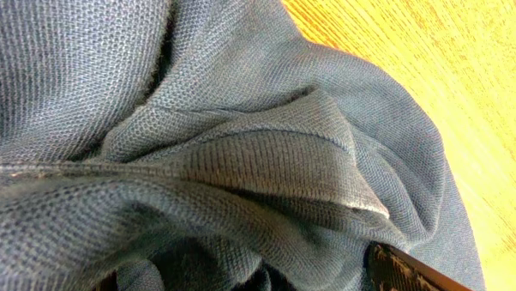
How far the fingers are from the blue shirt at x=224, y=154?

3.8 cm from the fingertips.

